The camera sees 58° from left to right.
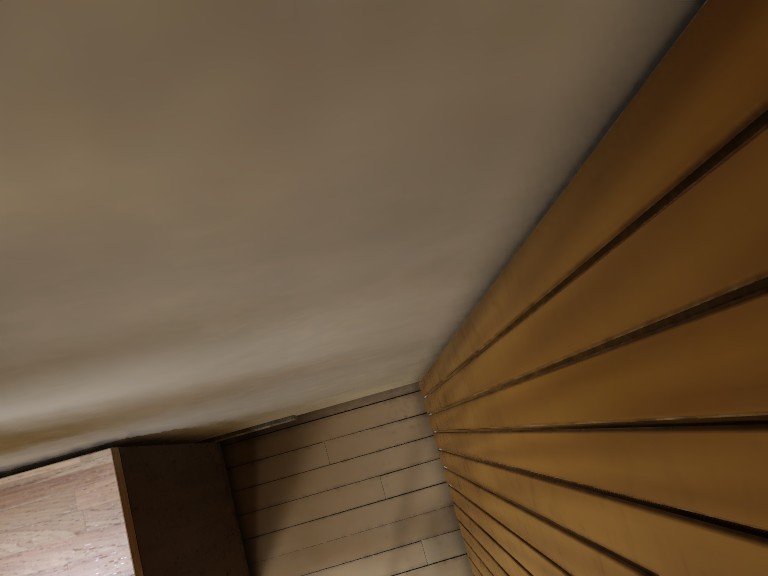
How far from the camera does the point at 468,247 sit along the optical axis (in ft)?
1.89

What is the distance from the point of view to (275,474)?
2.18 m

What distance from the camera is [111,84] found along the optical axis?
0.22 meters

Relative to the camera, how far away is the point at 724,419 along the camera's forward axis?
35.0cm

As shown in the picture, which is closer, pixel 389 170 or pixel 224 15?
pixel 224 15

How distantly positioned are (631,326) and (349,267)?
211mm

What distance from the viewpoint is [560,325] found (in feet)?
1.82

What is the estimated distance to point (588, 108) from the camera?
13.73 inches

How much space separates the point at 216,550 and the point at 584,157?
1698 mm

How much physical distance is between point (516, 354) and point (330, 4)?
0.57 metres

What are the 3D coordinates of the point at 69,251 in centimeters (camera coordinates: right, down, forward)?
(-15.5, -1.8, 34.3)

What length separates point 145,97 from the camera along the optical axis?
23.0cm

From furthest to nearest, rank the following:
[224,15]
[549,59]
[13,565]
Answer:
[13,565], [549,59], [224,15]

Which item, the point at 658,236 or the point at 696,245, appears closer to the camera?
the point at 696,245

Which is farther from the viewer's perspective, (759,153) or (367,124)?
(367,124)

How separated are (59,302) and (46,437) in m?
0.70

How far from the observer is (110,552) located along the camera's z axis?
1273 mm

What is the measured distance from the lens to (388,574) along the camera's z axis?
2124mm

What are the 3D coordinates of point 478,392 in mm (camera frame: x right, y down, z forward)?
(146, 161, 1075)

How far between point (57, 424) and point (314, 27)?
0.85m

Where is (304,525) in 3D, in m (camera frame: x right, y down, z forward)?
(-0.245, 0.733, 2.151)

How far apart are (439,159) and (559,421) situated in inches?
14.11

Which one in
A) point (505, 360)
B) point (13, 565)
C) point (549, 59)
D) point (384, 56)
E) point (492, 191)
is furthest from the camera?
point (13, 565)
